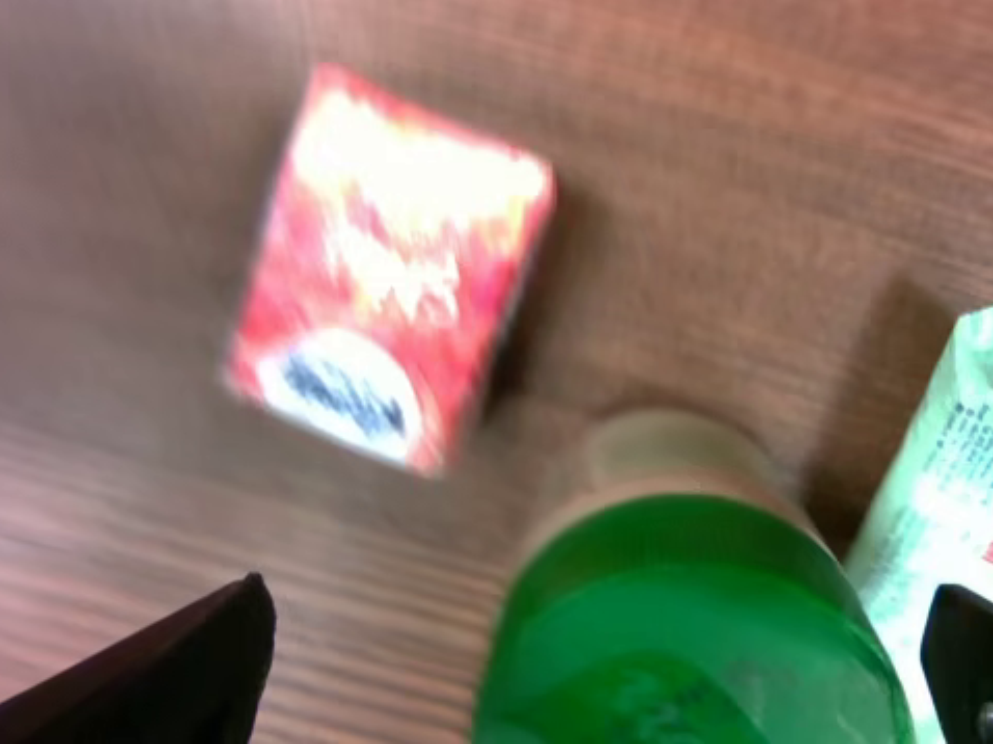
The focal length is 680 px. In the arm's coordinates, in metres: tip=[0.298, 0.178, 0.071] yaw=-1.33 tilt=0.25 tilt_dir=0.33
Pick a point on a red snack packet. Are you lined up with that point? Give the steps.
Red snack packet: at (412, 202)
Going straight down, the gripper lands at: (597, 610)
Offset right in the picture ≈ -0.040 m
Offset up in the picture ≈ 0.060 m
Picture right, in the arm's axes = (cos(yaw), sin(yaw)) = (cos(-1.33), sin(-1.33)) = (0.238, -0.971)
Picture up, in the arm's axes = (-sin(yaw), cos(yaw)) = (0.971, 0.238)
Move = offset right · picture right + offset up · picture up = -0.040 · (0.238, -0.971) + 0.060 · (0.971, 0.238) = (0.049, 0.053) m
Goal = tip + move = (0.298, 0.178) + (0.049, 0.053) = (0.347, 0.231) m
Length of the move = √(0.049² + 0.053²) = 0.072 m
Lined up (within 0.02 m)? 0.072 ≥ 0.02, so no
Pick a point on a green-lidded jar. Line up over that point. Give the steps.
Green-lidded jar: at (684, 636)
Going straight down, the gripper lands at: (597, 610)
Offset right in the picture ≈ 0.012 m
Offset up in the picture ≈ -0.002 m
Picture right, in the arm's axes = (cos(yaw), sin(yaw)) = (cos(-1.33), sin(-1.33)) = (0.238, -0.971)
Picture up, in the arm's axes = (-sin(yaw), cos(yaw)) = (0.971, 0.238)
Move = offset right · picture right + offset up · picture up = 0.012 · (0.238, -0.971) + (-0.002) · (0.971, 0.238) = (0.001, -0.012) m
Goal = tip + move = (0.298, 0.178) + (0.001, -0.012) = (0.299, 0.166) m
Length of the move = √(0.001² + (-0.012)²) = 0.012 m
Lined up before the move (within 0.02 m)? 0.012 < 0.02, so yes
